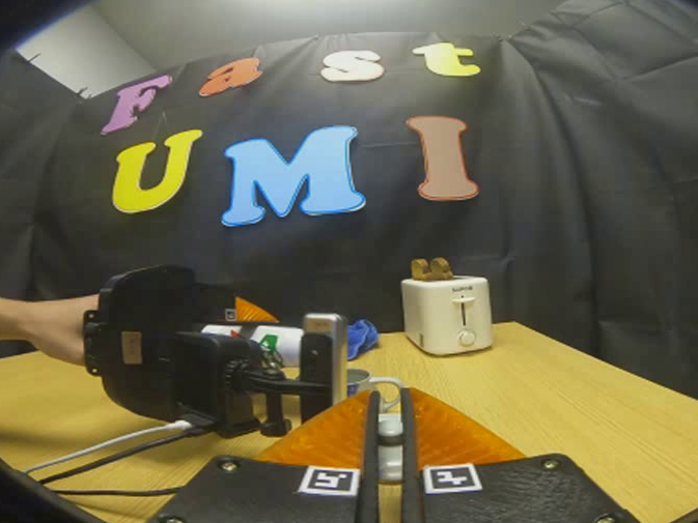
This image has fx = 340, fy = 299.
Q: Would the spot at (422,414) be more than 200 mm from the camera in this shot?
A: No
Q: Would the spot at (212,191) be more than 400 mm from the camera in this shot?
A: Yes
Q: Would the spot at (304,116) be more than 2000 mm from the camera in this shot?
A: No
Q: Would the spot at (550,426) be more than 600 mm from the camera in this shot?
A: No
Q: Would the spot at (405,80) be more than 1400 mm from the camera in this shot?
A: No
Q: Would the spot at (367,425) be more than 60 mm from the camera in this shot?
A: Yes
